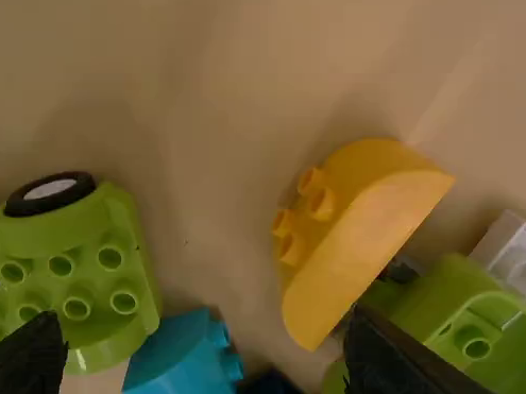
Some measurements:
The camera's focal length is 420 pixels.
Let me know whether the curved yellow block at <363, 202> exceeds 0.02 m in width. Yes
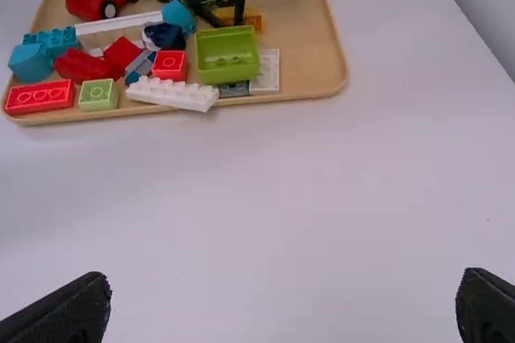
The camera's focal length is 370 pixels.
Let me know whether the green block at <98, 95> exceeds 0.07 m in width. No
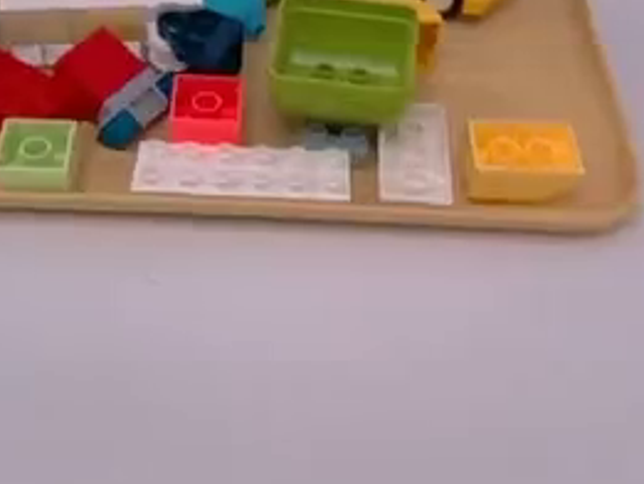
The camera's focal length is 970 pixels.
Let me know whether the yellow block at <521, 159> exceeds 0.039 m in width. Yes
